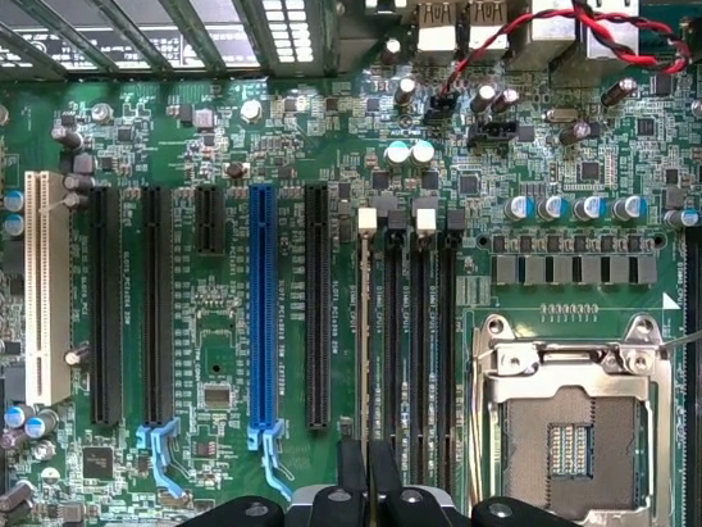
estimated depth of the point at (375, 240): 193 mm
Euclidean distance the point at (14, 39) to the point at (424, 353): 178 mm
the point at (424, 353) camera range: 193 mm
lens-to-point at (618, 526) distance: 191 mm
depth of the point at (320, 166): 194 mm
the point at (461, 431) distance to camera: 193 mm
sensor-to-point at (283, 381) distance: 193 mm
